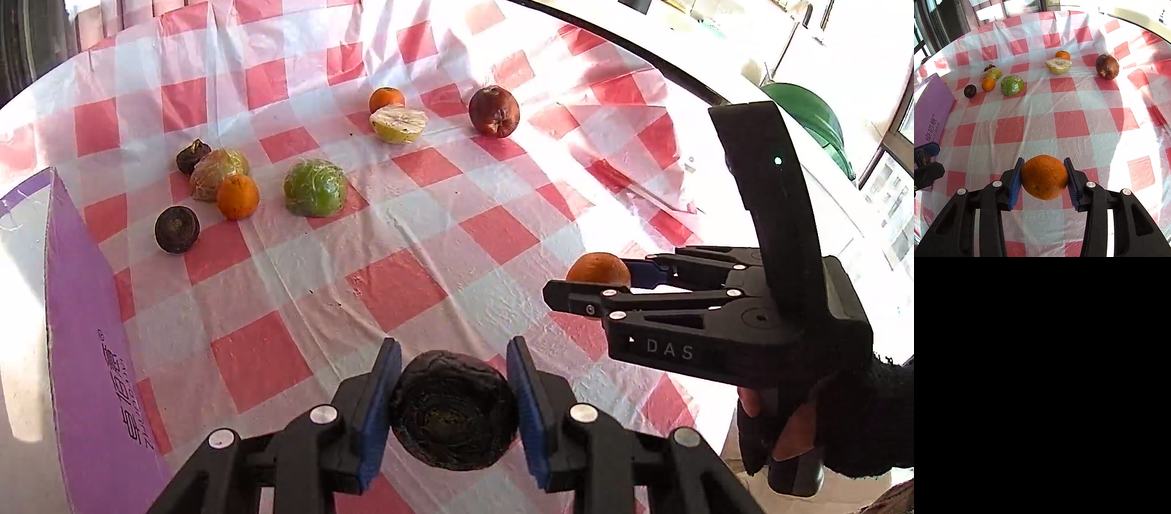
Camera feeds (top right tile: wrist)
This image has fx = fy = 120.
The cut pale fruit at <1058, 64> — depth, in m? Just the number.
0.28
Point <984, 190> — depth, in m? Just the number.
0.07
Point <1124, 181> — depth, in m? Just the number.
0.15
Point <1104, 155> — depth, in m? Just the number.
0.17
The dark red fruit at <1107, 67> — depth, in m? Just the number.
0.23
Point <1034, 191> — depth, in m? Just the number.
0.09
